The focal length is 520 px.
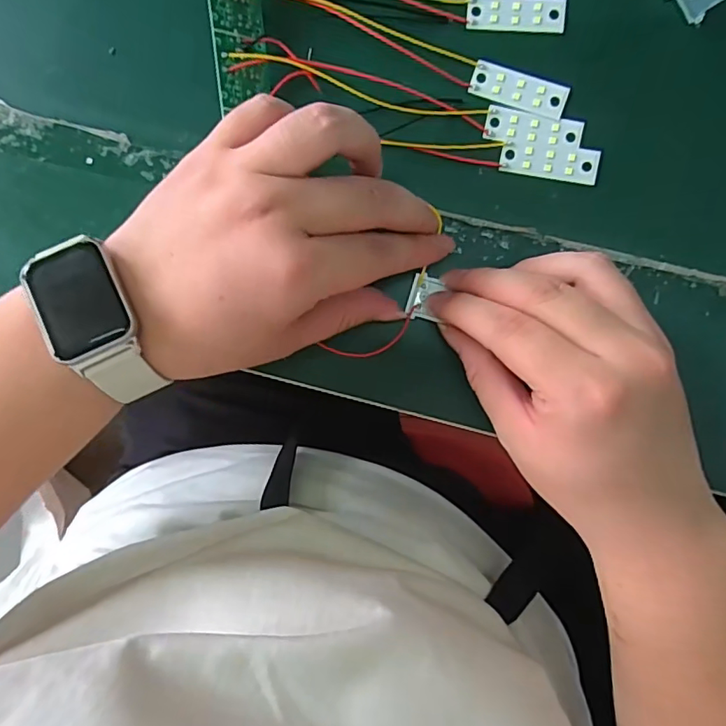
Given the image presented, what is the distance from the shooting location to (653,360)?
19.5 centimetres

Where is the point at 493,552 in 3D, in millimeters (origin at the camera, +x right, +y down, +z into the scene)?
(81, 119, 331)

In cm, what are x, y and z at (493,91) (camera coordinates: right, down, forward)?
(6.3, -13.1, 25.2)

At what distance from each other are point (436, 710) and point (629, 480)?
0.391ft

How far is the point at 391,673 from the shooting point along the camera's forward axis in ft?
0.70

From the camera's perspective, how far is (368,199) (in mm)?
206

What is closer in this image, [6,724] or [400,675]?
[6,724]

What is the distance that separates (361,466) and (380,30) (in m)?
0.25

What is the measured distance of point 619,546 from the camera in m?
0.22

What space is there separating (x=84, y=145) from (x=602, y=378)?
26.2 centimetres

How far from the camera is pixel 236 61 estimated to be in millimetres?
239

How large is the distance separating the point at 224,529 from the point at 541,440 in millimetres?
171

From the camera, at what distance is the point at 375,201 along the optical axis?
0.683 feet

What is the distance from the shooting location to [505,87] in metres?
0.25

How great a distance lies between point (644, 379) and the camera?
0.19 m

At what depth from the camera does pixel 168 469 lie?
1.180 feet

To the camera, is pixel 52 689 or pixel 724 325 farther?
pixel 724 325

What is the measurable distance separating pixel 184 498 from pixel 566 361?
0.24 m

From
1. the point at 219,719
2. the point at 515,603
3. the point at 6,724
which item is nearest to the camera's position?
the point at 6,724

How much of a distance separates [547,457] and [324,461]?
0.17 metres

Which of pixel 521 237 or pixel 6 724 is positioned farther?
pixel 521 237

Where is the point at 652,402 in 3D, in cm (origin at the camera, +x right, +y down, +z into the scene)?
(10.6, 1.4, 19.3)

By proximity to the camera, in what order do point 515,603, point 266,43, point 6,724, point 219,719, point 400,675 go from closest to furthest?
point 6,724, point 219,719, point 400,675, point 266,43, point 515,603
